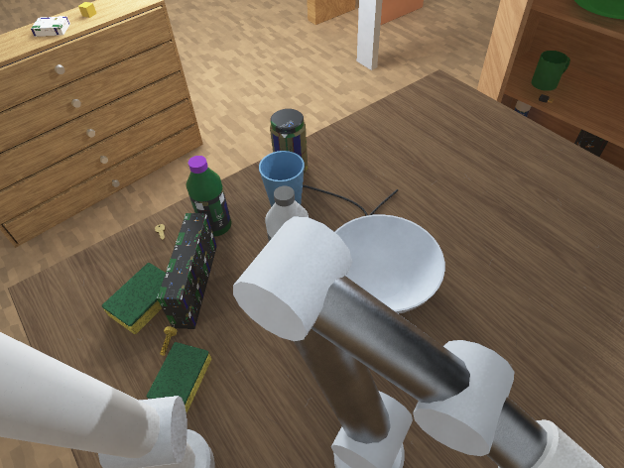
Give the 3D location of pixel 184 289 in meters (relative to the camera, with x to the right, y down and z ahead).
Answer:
(-0.190, 0.082, 0.696)

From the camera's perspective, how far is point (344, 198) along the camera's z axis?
923 mm

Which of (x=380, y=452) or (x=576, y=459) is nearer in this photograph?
(x=576, y=459)

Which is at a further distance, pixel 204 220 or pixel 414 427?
pixel 204 220

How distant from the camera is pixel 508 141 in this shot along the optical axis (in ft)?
3.349

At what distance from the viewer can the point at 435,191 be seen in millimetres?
931

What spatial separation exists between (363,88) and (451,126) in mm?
1262

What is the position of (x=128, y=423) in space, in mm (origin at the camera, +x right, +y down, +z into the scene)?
(-154, 160, 395)

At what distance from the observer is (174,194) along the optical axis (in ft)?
5.984

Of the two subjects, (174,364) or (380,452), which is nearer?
(380,452)

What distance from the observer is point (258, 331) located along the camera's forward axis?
747 mm

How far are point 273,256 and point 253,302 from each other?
0.041m

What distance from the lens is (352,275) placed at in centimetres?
80.4

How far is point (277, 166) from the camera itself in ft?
2.902

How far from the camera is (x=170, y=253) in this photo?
85.6 cm

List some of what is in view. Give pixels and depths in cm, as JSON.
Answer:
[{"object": "jar", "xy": [289, 133], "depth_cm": 87.9}, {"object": "bottle", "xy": [208, 194], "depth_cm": 79.6}, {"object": "cup", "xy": [282, 171], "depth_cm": 89.5}]

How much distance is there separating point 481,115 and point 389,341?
85.7 cm

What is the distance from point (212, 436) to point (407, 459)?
264 millimetres
